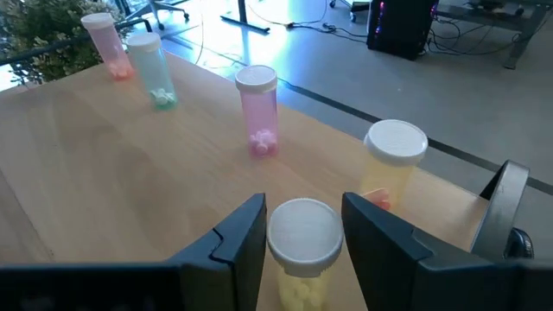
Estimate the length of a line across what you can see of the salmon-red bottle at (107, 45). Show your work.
Real size ~ 2.4 cm
Endpoints: (98, 51), (119, 39)
Size in the image = sqrt((119 - 98)**2 + (51 - 39)**2) = 24 px
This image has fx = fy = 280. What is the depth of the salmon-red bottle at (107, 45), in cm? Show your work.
Distance = focal length * real size / size in the image = 280 * 2.4 / 24 = 28.0 cm
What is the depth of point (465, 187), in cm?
142.4
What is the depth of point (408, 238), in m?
0.068
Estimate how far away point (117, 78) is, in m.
0.298
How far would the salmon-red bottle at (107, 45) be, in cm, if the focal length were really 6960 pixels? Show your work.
Distance = focal length * real size / size in the image = 6960 * 2.4 / 24 = 696.0 cm
